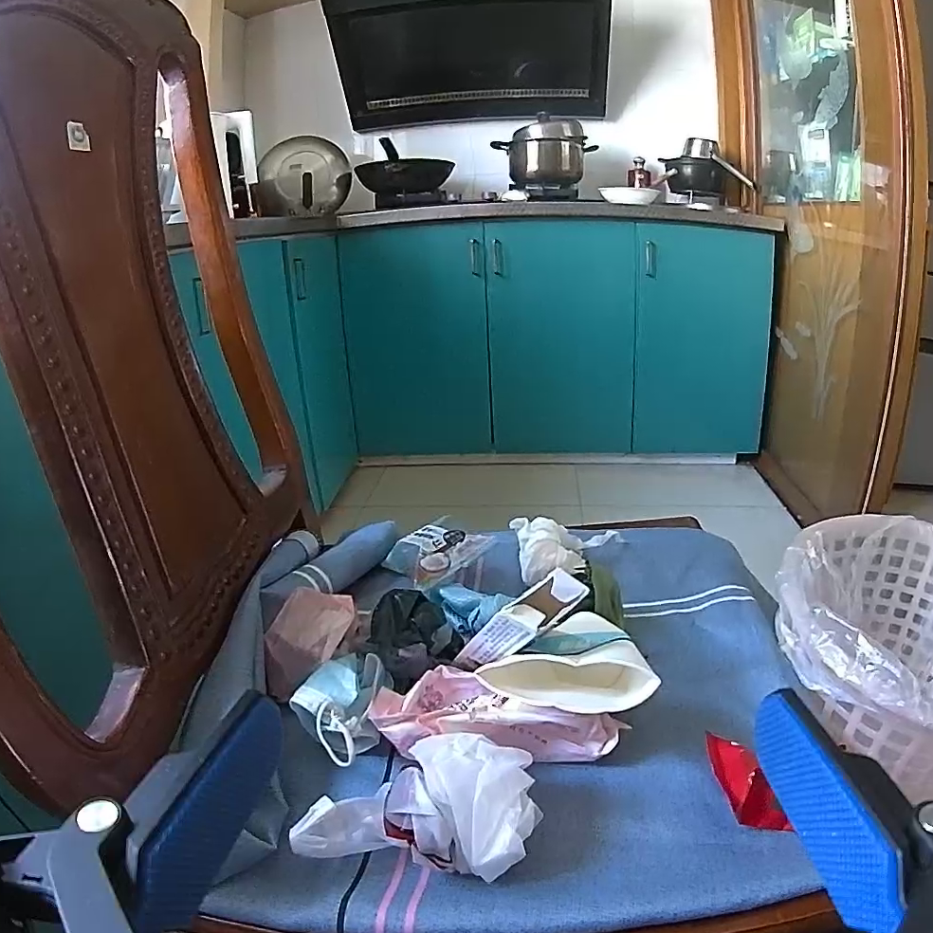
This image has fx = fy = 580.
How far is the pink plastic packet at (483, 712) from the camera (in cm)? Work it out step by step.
Actual size ≈ 14.4 cm
Edges: (370, 707), (615, 719)
Size in pixels = √((615 − 370)² + (719 − 707)²) = 245 px
Distance = focal length × actual size / size in pixels = 580 × 14.4 / 245 = 34.1 cm
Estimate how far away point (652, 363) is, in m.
1.640
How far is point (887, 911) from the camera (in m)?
0.053
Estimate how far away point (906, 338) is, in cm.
98.1
